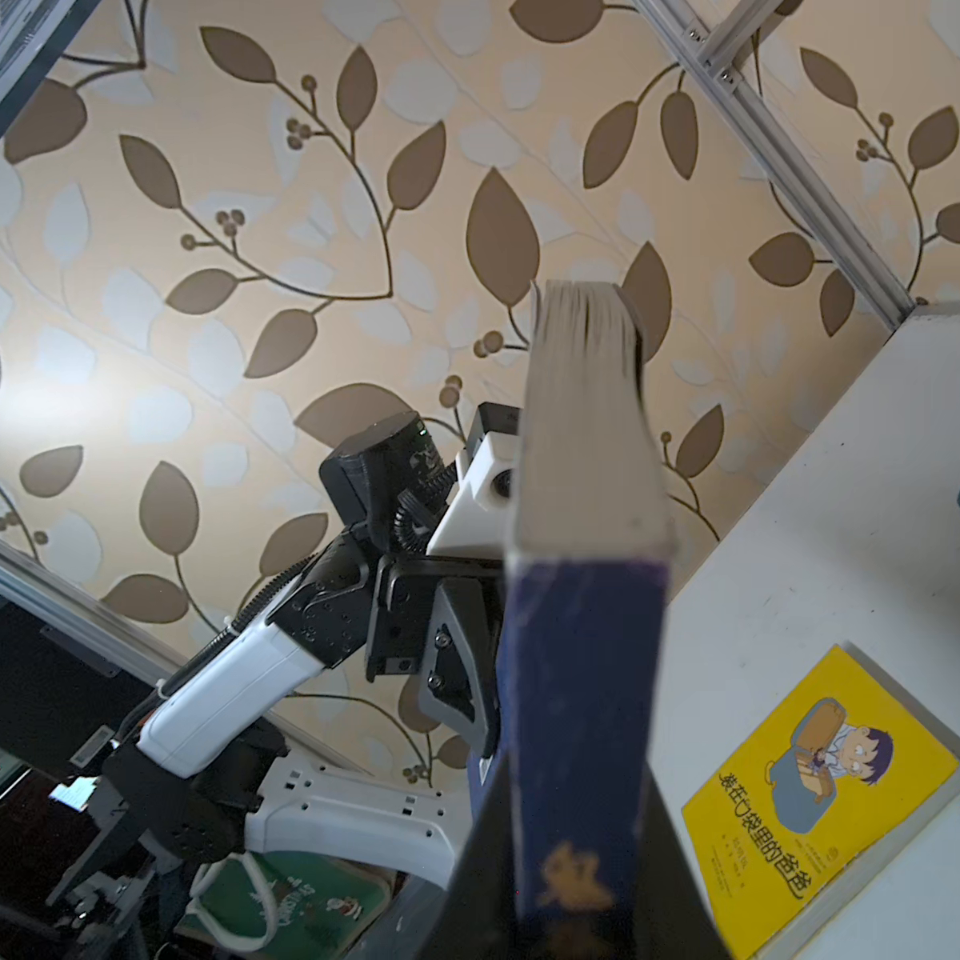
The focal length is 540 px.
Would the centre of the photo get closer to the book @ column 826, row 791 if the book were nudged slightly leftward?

yes

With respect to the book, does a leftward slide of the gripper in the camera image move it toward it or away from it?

away from it

